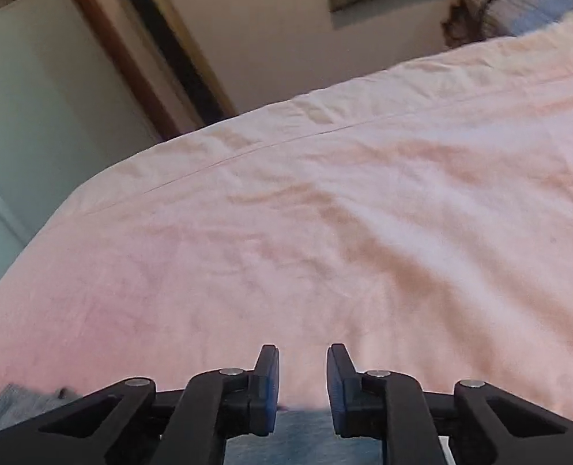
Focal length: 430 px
What is the true 3D distance from pixel (512, 159) to pixel (247, 379)?
=> 268 mm
How far back from the lens is pixel (505, 124)?
=> 318 mm
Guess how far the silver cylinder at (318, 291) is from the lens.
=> I can't spot any silver cylinder.
What's the camera's distance to the wrinkled pink sheet at (477, 213)?
=> 258 mm
